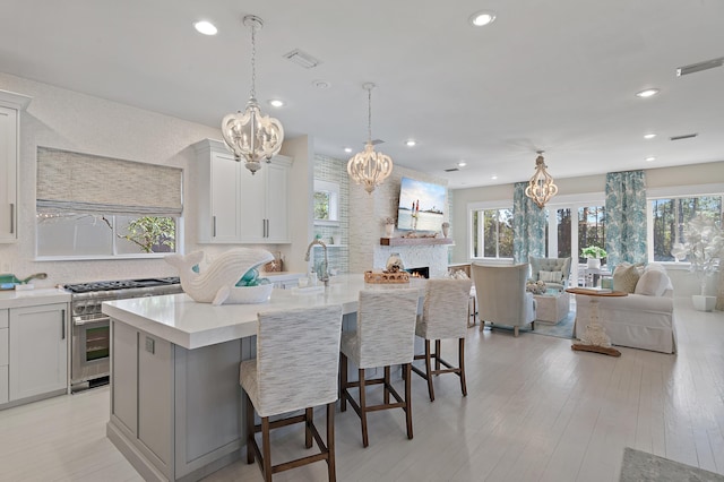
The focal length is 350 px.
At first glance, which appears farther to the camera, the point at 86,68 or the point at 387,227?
the point at 387,227

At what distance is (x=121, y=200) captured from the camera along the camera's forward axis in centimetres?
384

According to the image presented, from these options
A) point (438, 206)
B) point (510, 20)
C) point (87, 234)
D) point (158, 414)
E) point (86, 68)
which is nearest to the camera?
point (158, 414)

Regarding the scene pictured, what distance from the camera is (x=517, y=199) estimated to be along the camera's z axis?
8977 millimetres

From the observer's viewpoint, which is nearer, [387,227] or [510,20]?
[510,20]

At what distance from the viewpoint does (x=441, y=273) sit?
27.3 ft

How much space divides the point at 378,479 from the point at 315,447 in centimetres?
51

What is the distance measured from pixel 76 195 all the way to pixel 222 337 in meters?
3.00

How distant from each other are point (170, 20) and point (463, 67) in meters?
2.23

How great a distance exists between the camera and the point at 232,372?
2090 mm

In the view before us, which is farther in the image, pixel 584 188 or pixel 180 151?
pixel 584 188

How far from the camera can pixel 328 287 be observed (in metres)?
3.06

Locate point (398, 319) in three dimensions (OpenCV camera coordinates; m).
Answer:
(0.25, 0.53, 2.38)

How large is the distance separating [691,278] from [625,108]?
522cm

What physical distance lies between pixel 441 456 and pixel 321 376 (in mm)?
987

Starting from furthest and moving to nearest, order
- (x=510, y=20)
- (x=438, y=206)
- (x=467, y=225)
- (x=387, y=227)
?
(x=467, y=225) → (x=438, y=206) → (x=387, y=227) → (x=510, y=20)

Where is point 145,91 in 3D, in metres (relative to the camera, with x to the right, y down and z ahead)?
(-2.12, -1.47, 3.45)

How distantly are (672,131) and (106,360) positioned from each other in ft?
23.8

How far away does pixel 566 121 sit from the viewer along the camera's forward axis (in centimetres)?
437

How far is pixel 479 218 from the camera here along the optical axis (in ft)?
32.8

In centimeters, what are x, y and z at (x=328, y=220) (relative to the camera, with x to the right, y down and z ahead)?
(-57, -36, 600)

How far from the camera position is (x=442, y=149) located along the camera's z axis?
5766 mm

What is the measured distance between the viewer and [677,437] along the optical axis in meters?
2.39
